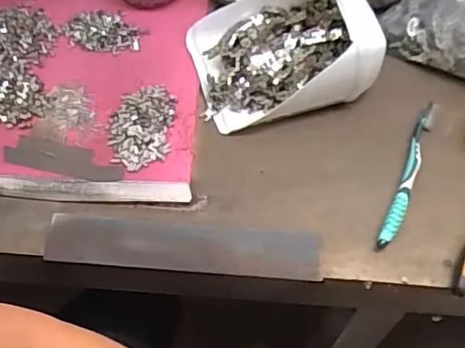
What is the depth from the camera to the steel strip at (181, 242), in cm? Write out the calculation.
Opposite edges: (46, 235), (321, 256)
True size parallel to the image plane: about 25.1 cm
Apparent size = sqrt((321 - 46)^2 + (256 - 235)^2) = 276 px
Focal length: about 560 px
Depth = focal length * true size / apparent size = 560 * 25.1 / 276 = 50.9 cm
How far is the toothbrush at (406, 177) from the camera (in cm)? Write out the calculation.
Opposite edges: (433, 103), (382, 249)
True size parallel to the image plane: about 15.1 cm
Apparent size = sqrt((433 - 382)^2 + (249 - 103)^2) = 155 px
Depth = focal length * true size / apparent size = 560 * 15.1 / 155 = 54.6 cm
